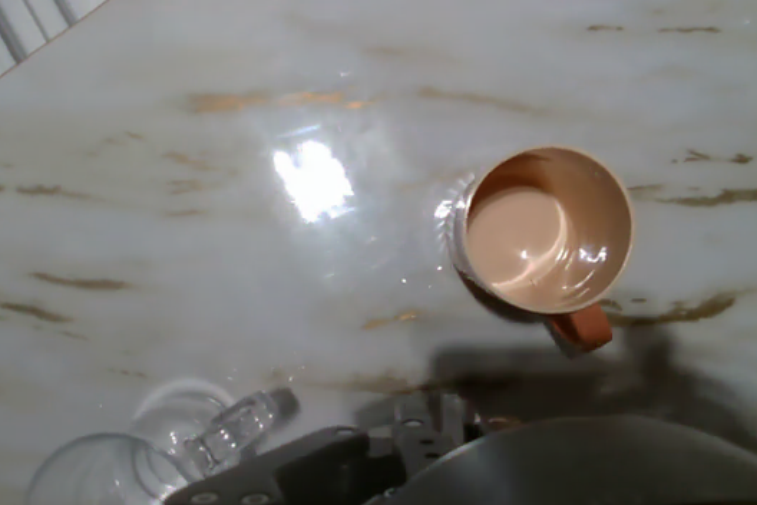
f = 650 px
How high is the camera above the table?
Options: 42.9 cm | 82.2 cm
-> 42.9 cm
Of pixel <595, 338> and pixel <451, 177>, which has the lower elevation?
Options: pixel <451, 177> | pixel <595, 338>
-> pixel <451, 177>
